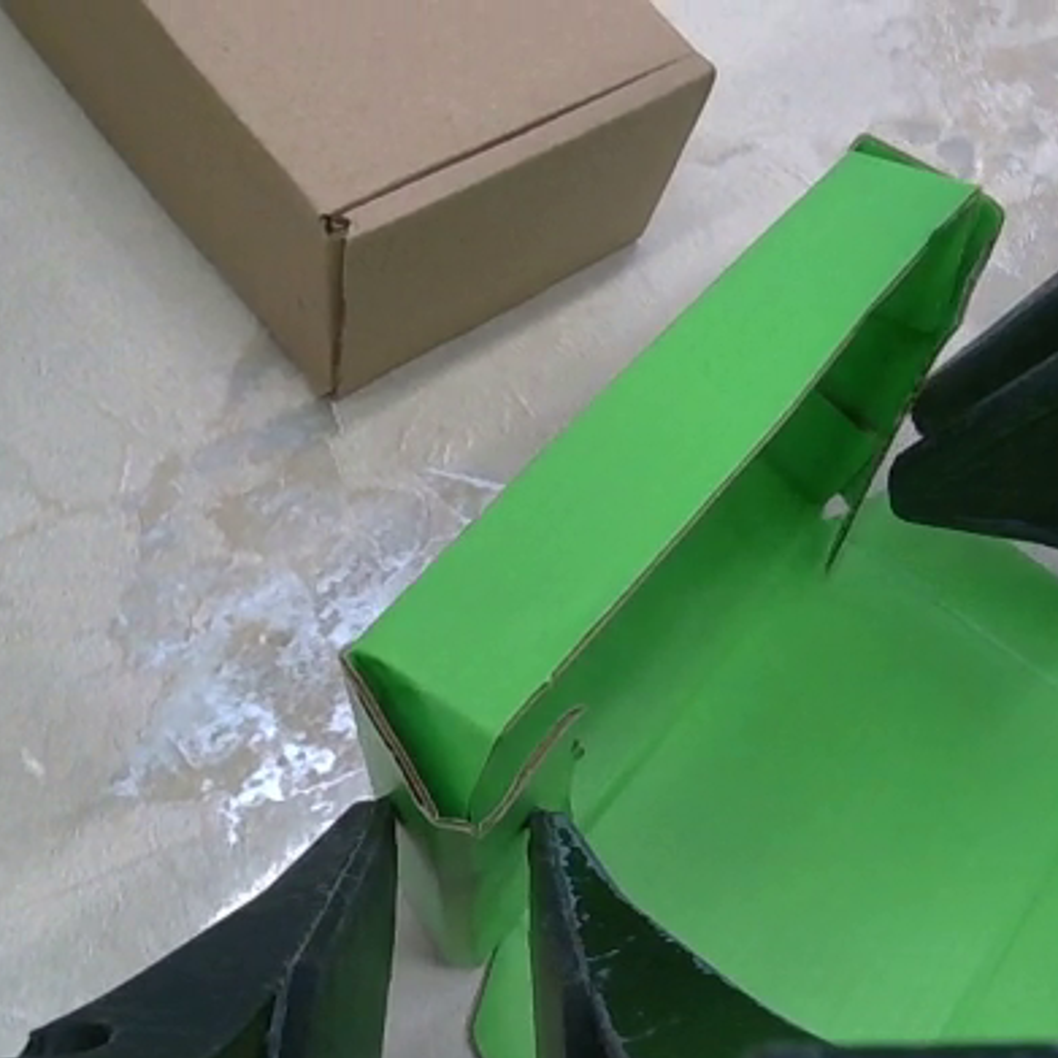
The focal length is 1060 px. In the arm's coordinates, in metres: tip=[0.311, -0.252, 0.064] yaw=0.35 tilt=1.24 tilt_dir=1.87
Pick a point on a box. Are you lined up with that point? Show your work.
Box: at (385, 169)
Spot straight below the gripper: (462, 832)
Offset right in the picture ≈ -0.016 m
Offset up in the picture ≈ 0.116 m
Picture right, in the arm's axes = (cos(yaw), sin(yaw)) = (cos(0.35), sin(0.35)) = (0.939, 0.343)
Picture up, in the arm's axes = (-sin(yaw), cos(yaw)) = (-0.343, 0.939)
Move = offset right × picture right + offset up × picture up = -0.016 × (0.939, 0.343) + 0.116 × (-0.343, 0.939) = (-0.055, 0.103) m
Target = tip + move = (0.311, -0.252) + (-0.055, 0.103) = (0.256, -0.149) m
Length of the move = √((-0.055)² + 0.103²) = 0.117 m
Lined up (within 0.02 m)? 0.117 ≥ 0.02, so no
